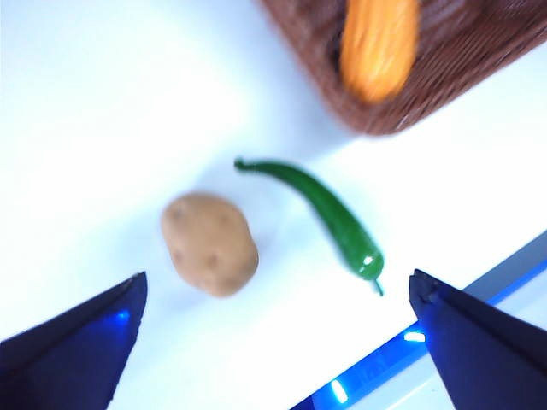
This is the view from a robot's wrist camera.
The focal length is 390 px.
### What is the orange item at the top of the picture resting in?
A brown basket

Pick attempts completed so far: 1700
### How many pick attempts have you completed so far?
I have completed 1700 pick attempts so far.

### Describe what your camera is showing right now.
A potato and a green chili pepper lie on a white surface between two dark gripper fingers, with part of a brown basket holding an orange item at the top.

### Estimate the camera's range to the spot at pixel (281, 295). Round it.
~0.35 m

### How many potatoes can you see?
One

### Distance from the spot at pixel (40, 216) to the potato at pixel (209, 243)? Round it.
~0.18 m

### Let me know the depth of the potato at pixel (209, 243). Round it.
~0.29 m

